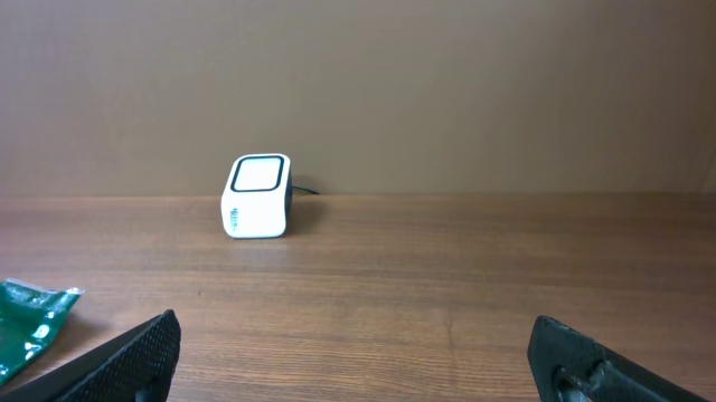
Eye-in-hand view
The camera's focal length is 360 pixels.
[request] Quick sanity check: is the white barcode scanner near (257, 191) closer than 20 cm to the end effector tips?
1: Yes
2: No
[reply] 2
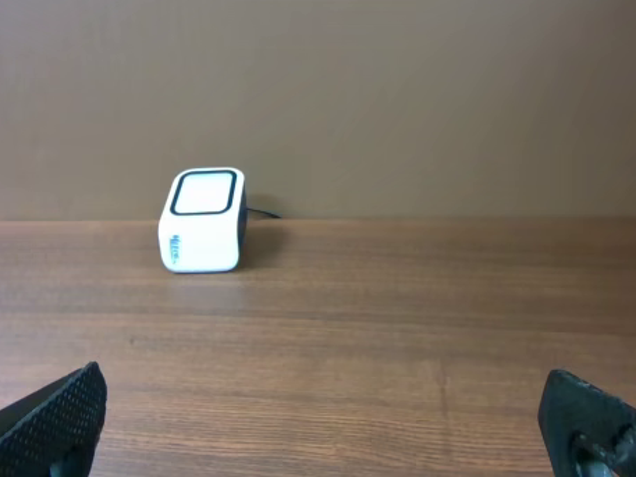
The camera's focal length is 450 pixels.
[request] Quick sanity check: is the white barcode scanner near (202, 227) closer than 30 cm to the end effector tips?
1: Yes
2: No
[reply] 2
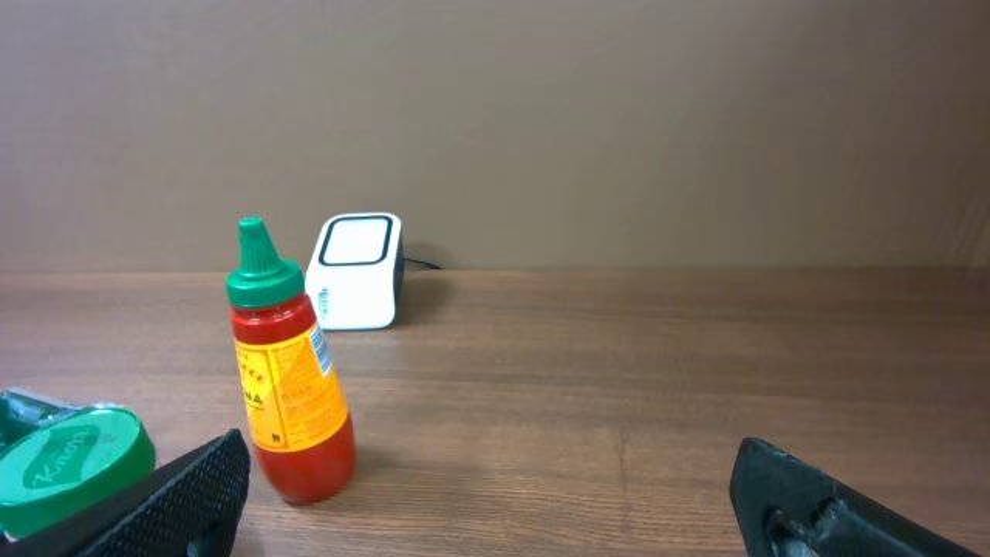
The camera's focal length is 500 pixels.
[request] Quick sanity check: is the white barcode scanner near (356, 263) closer than 100 cm to the end effector tips?
1: Yes
2: No
[reply] 1
